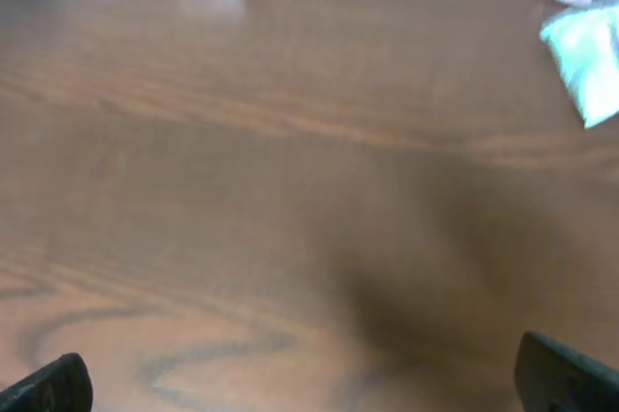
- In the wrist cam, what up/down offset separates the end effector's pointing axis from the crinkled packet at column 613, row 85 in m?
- Nudge it 0.037 meters up.
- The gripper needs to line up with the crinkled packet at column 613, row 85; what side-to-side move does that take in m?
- 0.267 meters right to line up with the crinkled packet at column 613, row 85.
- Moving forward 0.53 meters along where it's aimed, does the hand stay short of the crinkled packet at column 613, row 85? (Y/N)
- N.
